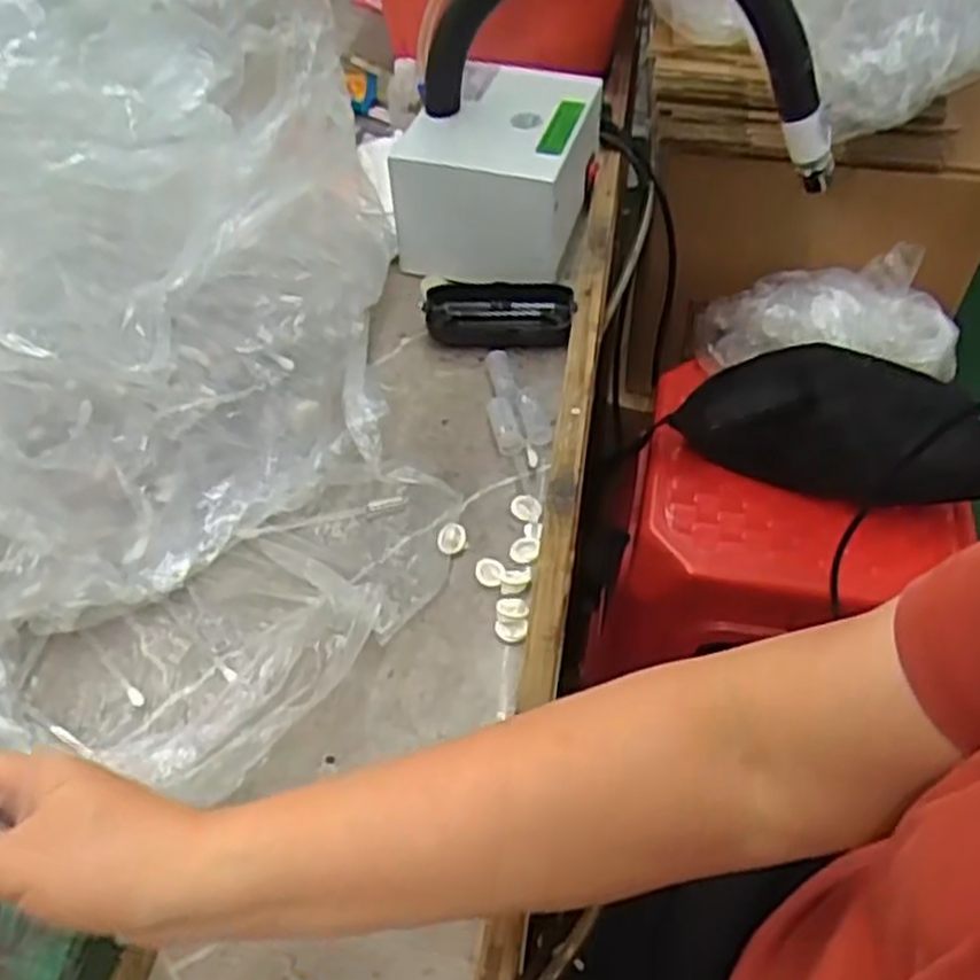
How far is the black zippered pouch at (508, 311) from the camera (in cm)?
70.6
